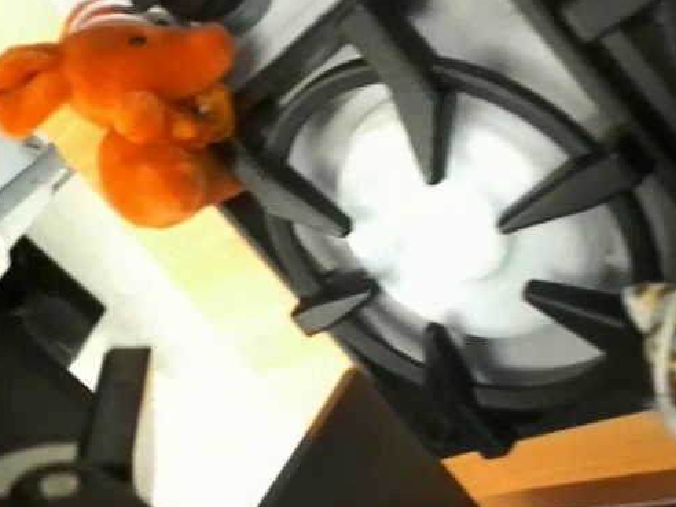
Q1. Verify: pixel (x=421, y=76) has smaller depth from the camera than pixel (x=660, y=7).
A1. No.

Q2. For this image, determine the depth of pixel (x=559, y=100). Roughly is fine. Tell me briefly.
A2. Somewhere near 24 centimetres.

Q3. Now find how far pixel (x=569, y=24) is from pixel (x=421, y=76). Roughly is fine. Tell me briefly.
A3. Close to 4 centimetres.

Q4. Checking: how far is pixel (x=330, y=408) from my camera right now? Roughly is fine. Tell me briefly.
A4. Around 37 centimetres.

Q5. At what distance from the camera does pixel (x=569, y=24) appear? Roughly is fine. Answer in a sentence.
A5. It's roughly 22 centimetres from the lens.

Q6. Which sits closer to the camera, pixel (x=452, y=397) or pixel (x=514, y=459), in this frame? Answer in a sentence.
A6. The closer one is pixel (x=452, y=397).

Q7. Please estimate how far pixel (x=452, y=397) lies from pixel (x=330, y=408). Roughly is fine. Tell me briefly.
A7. ~7 centimetres

